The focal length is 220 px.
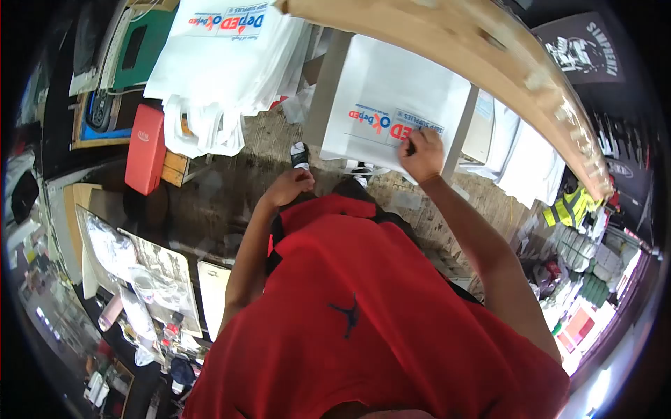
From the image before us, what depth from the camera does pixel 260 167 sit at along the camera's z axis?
127.9 centimetres

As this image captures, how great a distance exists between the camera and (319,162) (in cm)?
132.5

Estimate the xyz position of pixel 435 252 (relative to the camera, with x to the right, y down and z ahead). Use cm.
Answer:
(79.8, 38.5, 157.8)

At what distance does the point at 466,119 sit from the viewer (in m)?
0.422

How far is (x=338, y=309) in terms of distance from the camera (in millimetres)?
219

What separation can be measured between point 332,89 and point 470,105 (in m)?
0.333

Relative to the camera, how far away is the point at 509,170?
0.698m

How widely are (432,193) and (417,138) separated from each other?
0.118m

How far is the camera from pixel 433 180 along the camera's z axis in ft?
1.360

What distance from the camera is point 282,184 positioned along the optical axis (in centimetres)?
45.4

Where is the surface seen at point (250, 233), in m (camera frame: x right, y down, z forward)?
(-0.177, 0.058, 0.417)

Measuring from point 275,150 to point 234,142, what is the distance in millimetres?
827

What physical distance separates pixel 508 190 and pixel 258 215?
0.902 metres

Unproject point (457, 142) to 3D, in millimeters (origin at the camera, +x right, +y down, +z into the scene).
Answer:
(295, -152, 453)

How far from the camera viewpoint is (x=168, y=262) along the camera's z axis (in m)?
0.602

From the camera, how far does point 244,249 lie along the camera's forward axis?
406mm

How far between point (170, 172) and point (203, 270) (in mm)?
520

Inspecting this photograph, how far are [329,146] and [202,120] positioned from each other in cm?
29.6
